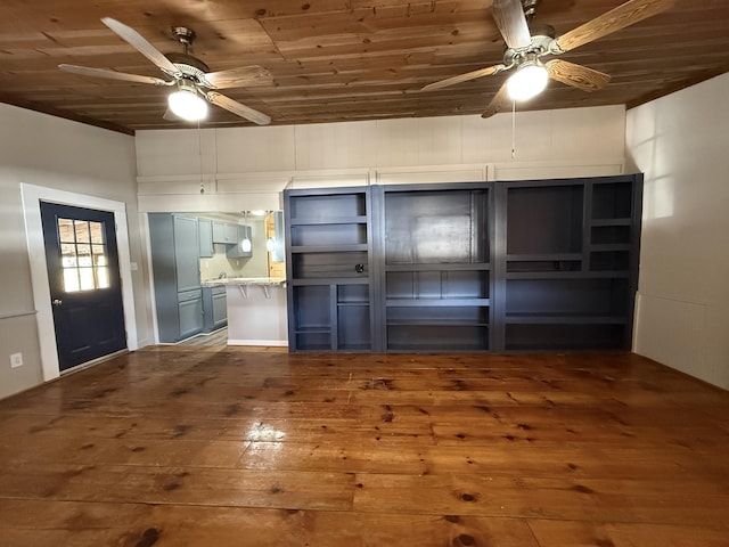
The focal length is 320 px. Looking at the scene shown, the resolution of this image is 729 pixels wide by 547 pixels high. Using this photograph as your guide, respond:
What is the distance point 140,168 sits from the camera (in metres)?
4.50

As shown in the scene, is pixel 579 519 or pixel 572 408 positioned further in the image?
pixel 572 408

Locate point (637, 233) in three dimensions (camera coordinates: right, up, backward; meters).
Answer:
(3.08, 0.46, -3.67)

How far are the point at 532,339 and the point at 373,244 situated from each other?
2342 mm

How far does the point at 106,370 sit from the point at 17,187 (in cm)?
205

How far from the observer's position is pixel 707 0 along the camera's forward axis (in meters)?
2.14

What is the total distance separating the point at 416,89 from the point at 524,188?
1769 millimetres

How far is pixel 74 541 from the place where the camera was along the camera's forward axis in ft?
4.75

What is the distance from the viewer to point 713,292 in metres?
2.96

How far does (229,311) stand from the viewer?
4.58m

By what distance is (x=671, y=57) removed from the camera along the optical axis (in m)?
2.81

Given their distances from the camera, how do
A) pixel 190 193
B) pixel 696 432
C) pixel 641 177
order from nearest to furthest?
pixel 696 432 → pixel 641 177 → pixel 190 193

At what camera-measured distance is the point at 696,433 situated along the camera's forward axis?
85.7 inches

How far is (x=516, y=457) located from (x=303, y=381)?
1970 millimetres

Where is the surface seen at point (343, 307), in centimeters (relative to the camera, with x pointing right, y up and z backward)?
(-28, -44, -426)

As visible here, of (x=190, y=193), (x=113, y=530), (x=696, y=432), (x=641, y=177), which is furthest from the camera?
(x=190, y=193)

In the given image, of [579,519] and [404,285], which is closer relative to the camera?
[579,519]

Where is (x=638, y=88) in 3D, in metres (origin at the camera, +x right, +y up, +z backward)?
(2.91, 1.96, -3.45)

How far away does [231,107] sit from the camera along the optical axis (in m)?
2.76

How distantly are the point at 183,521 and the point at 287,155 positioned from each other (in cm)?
395

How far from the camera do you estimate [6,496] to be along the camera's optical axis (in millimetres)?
1735

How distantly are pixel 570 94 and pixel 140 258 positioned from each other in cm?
578

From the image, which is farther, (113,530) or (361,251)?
(361,251)
